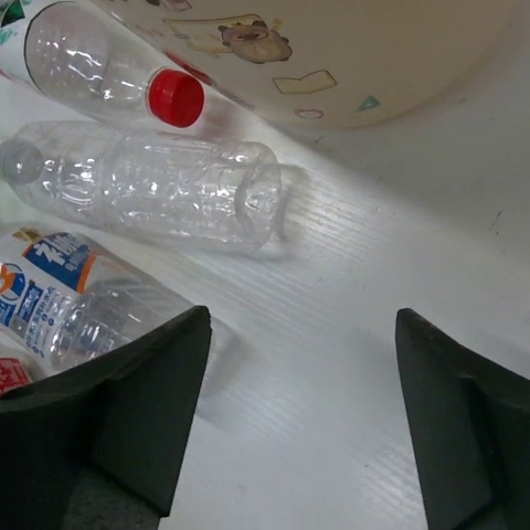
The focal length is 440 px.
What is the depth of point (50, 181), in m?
0.271
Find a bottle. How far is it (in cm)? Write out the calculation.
Location: (139, 184)
Opposite edges: (123, 235), (136, 130)
Span in pixels = sqrt((136 - 123)**2 + (235 - 130)**2) = 106 px
Actual span ~ 7.0 cm
Depth = focal length * actual span / span in pixels = 440 * 7.0 / 106 = 29.1 cm
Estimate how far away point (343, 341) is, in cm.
26.2
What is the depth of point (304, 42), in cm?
14.5
